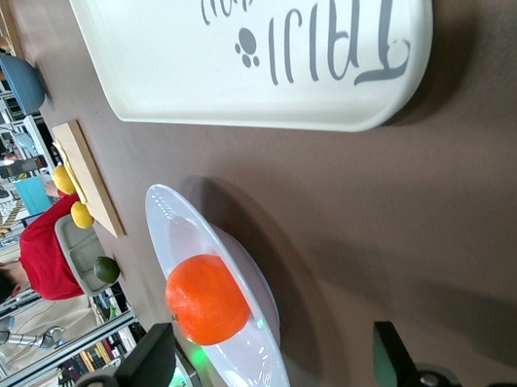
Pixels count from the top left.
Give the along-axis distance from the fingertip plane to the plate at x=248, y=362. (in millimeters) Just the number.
163
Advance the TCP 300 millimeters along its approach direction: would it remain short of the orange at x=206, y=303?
No.
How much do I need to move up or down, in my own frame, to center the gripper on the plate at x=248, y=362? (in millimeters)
down by 112
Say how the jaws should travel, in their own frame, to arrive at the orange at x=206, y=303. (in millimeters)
left by 58, then down by 37, then forward by 116
